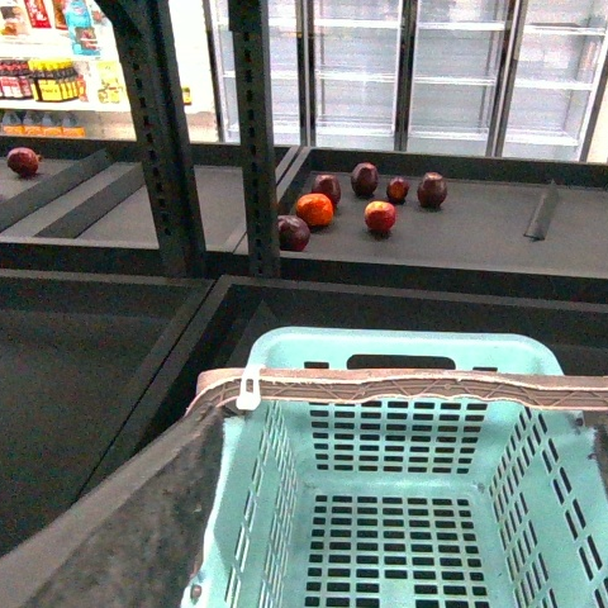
Question: What is the fingertip distance to the basket seen at (400, 348) in inches?
Answer: 15.4in

